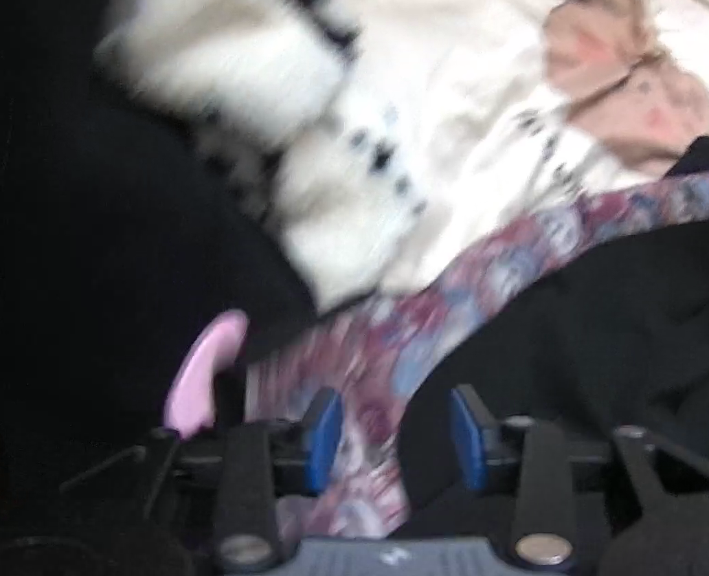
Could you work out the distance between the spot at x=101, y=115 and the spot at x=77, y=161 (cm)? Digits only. 3.1
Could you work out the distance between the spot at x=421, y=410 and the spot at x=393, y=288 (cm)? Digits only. 8.0
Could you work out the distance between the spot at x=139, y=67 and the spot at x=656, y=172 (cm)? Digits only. 39.4
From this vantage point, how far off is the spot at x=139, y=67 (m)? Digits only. 0.202
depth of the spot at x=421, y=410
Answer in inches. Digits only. 12.0
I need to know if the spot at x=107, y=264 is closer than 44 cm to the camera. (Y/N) Y
